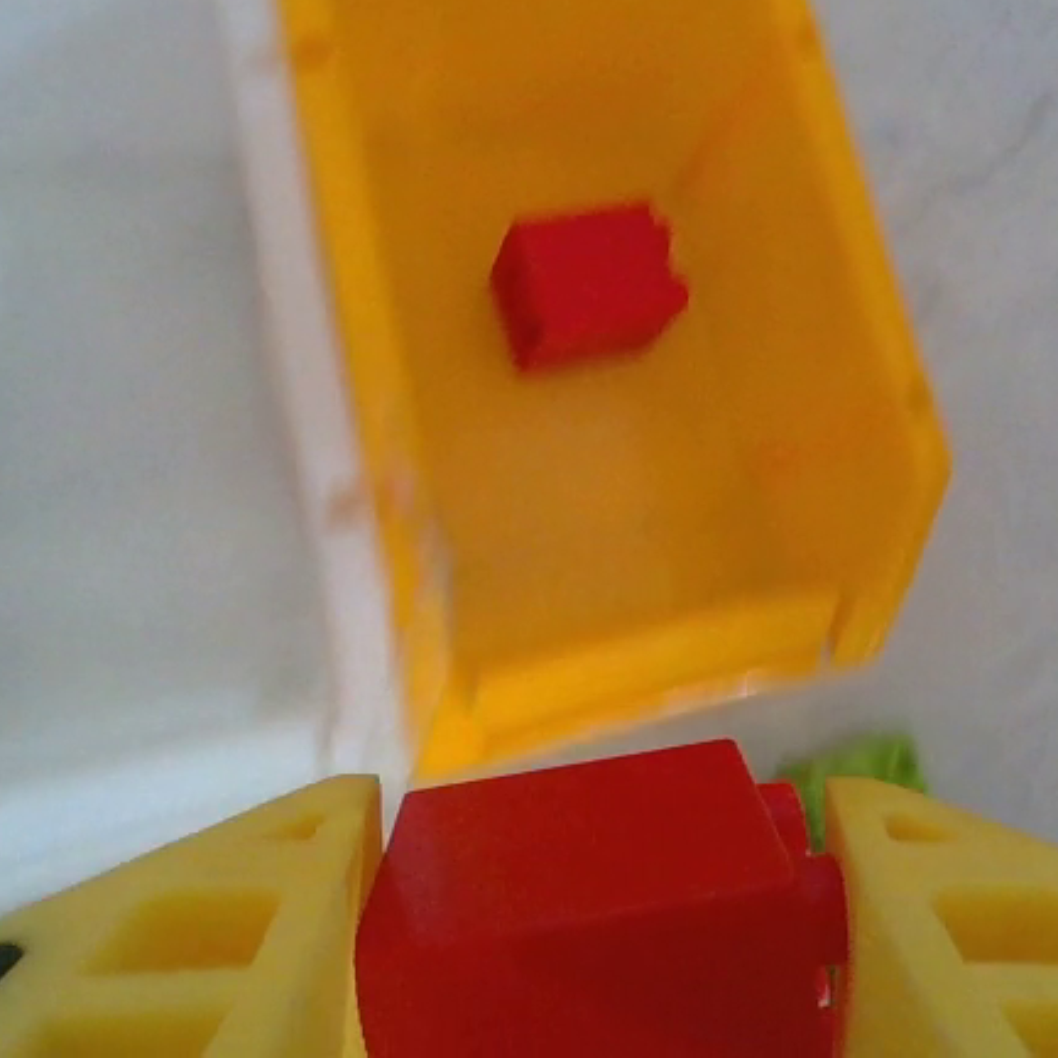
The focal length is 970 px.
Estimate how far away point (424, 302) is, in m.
0.260
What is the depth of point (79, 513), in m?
0.228
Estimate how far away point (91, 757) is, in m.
0.218
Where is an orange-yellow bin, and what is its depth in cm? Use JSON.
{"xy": [689, 520], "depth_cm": 26.8}
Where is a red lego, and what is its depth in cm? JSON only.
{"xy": [586, 287], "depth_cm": 23.9}
